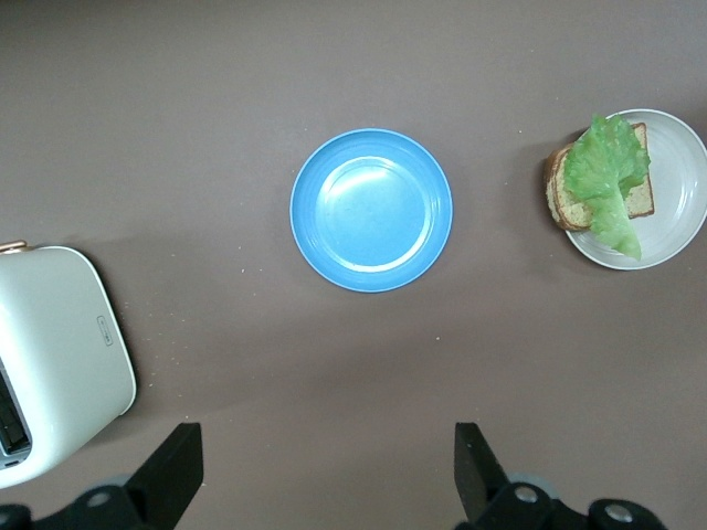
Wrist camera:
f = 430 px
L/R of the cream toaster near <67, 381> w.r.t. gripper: left
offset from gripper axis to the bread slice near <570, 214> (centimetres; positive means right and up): [26.3, 9.7]
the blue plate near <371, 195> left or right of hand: right
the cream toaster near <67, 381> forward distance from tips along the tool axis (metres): 0.260
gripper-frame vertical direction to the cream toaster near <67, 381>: down
